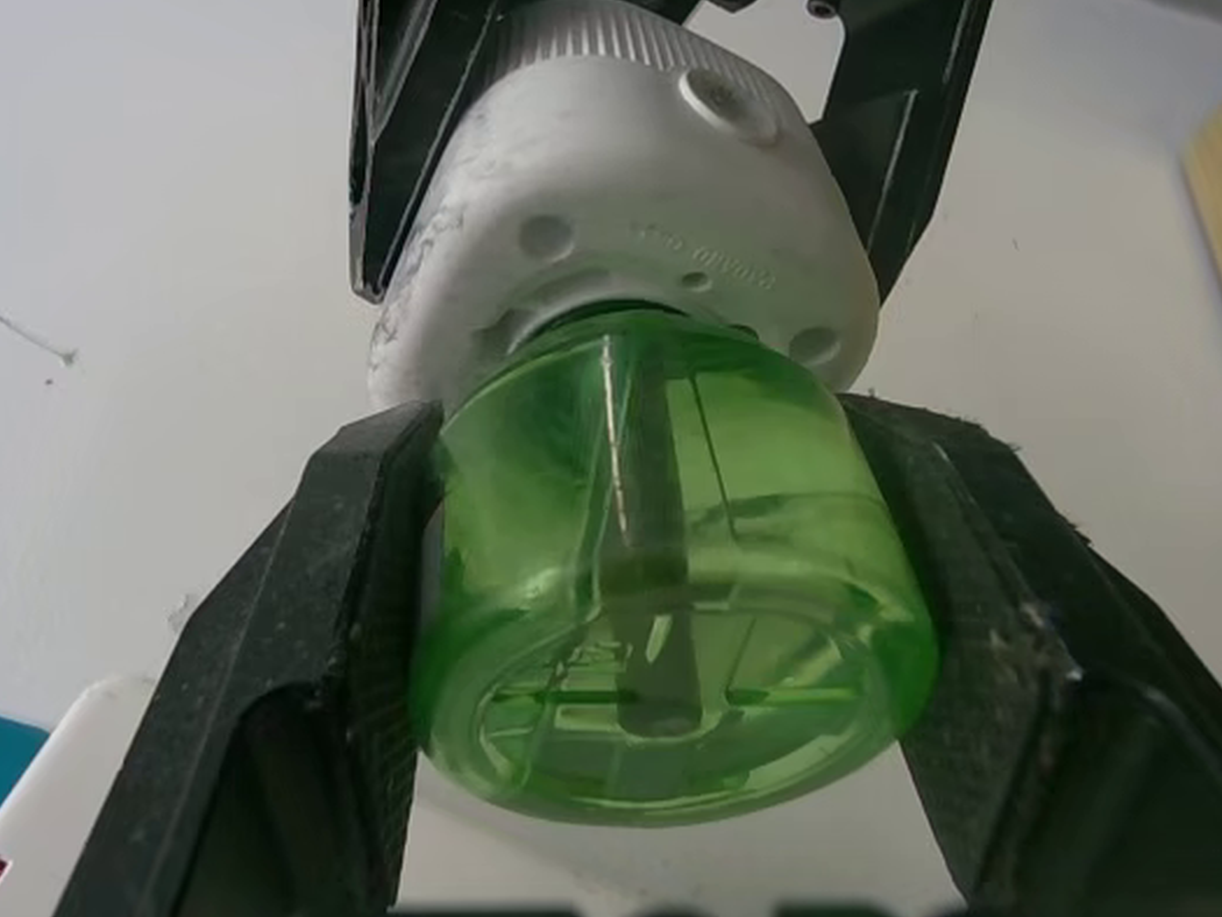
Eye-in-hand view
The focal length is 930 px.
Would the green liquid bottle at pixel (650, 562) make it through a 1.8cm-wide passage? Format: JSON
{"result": false}
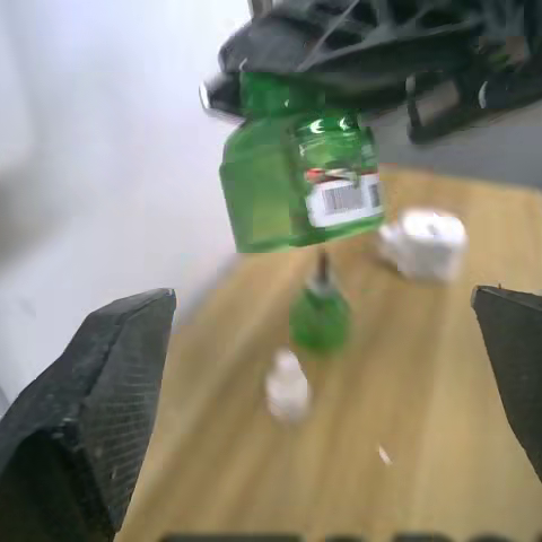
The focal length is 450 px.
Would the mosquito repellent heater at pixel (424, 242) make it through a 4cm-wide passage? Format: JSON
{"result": false}
